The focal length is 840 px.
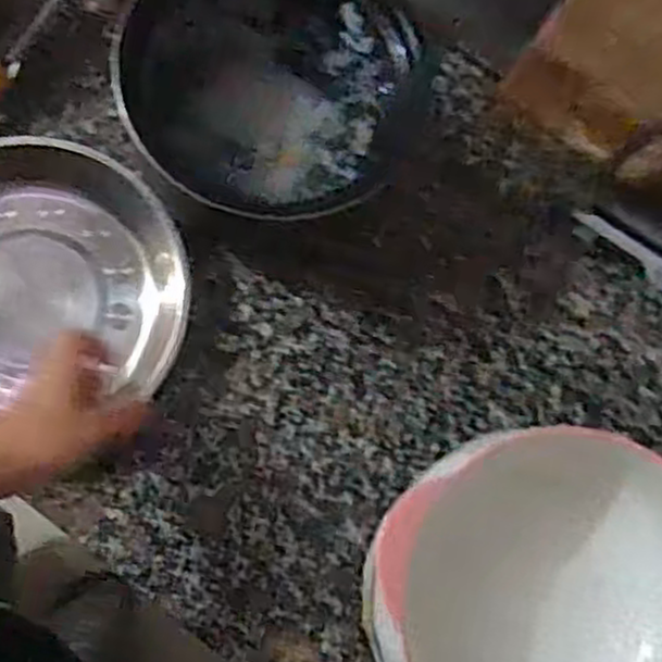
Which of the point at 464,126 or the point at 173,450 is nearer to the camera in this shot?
the point at 173,450

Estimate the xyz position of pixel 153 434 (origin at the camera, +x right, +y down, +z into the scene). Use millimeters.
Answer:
(-130, 76, 596)

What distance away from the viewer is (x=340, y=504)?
2.014 ft

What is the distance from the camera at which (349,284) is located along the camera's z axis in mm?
653

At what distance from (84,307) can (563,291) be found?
0.369 meters

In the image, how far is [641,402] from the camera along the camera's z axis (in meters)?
0.684

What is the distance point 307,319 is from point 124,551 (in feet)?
0.713

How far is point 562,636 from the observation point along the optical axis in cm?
55.6

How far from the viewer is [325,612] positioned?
0.595 m

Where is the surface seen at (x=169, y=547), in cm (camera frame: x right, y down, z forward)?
(-11.6, 15.3, 58.0)

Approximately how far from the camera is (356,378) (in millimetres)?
638

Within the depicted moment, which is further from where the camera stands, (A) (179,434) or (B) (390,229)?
(B) (390,229)

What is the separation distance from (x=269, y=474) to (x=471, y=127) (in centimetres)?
32.1

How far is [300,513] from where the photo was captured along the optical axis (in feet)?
1.990

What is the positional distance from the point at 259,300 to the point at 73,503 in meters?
0.203

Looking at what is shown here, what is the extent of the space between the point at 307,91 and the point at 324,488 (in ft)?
0.960

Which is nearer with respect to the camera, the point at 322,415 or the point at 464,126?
the point at 322,415

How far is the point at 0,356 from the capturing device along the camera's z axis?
58.3 cm

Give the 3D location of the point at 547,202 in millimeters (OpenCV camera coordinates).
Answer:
(163, -100, 703)

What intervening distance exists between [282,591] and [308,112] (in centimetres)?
34.9

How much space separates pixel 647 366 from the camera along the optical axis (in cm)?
69.3
